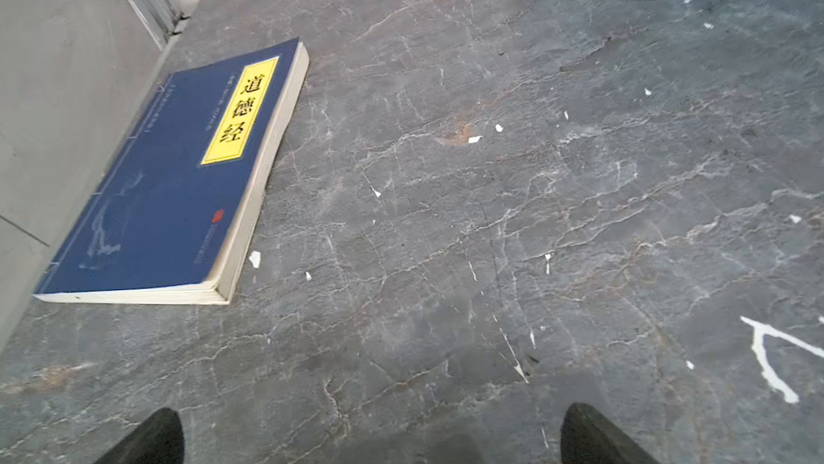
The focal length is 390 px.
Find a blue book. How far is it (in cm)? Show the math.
Position in the image: (179, 188)
Opposite edges: (126, 303), (288, 40)
Size in pixels = √((288 - 126)² + (303 - 40)²) = 309 px
Real size ≈ 20.3 cm
Depth = focal length · real size / size in pixels = 390 · 20.3 / 309 = 25.6 cm
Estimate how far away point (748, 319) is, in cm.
13.0
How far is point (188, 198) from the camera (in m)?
0.230
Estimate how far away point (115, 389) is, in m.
0.186
